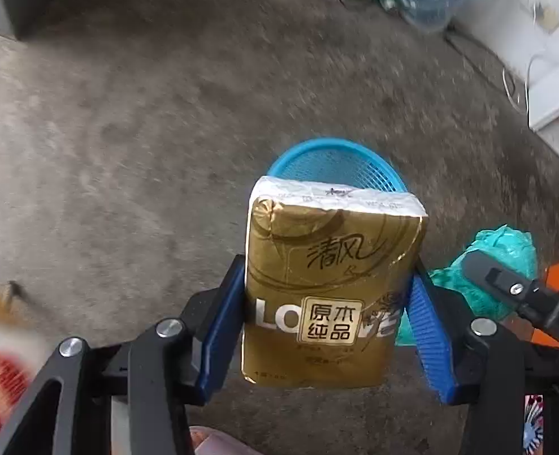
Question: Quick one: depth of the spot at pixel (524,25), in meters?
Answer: 0.934 m

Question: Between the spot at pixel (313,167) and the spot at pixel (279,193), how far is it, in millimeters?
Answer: 504 mm

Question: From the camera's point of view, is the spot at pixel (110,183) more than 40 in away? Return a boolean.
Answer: false

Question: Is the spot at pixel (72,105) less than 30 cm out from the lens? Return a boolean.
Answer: false

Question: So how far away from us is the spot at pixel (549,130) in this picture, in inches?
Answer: 40.0 in

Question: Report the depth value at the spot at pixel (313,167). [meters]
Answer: 0.591 m

